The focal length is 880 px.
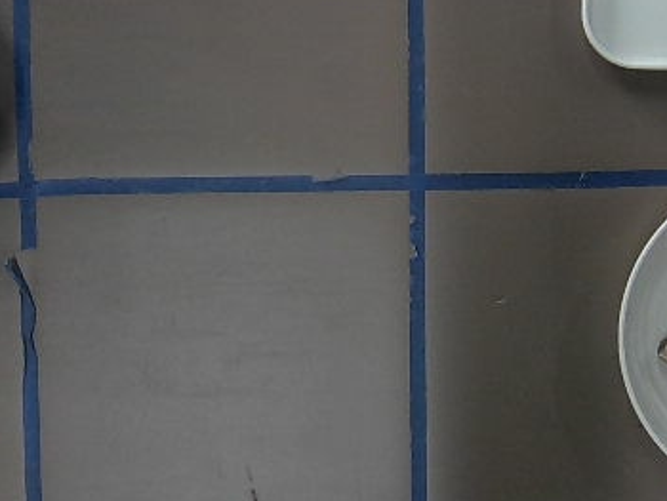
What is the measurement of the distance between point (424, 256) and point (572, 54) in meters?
0.152

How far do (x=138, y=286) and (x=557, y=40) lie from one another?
0.974 ft

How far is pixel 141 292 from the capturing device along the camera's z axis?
0.552 metres

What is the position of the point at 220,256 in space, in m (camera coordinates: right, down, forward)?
(-0.069, 0.004, 0.548)

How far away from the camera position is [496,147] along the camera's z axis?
534 millimetres

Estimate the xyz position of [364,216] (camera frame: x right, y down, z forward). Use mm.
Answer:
(19, -21, 541)

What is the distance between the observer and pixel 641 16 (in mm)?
523

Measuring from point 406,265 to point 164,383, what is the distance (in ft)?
0.546

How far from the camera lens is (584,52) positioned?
20.78 inches

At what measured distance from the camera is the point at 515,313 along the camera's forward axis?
0.536 metres

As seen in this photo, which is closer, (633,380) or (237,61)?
(633,380)

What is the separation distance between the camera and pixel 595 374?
0.533 meters

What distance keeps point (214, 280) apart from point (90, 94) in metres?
0.137

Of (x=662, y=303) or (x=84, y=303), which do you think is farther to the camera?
(x=84, y=303)

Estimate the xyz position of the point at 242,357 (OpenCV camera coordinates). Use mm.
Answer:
(-56, 66, 549)

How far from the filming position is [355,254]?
54.2 cm

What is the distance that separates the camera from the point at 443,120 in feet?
1.757

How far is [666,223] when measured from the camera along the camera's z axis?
0.501 meters

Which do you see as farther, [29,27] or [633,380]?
[29,27]

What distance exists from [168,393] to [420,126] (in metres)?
0.226
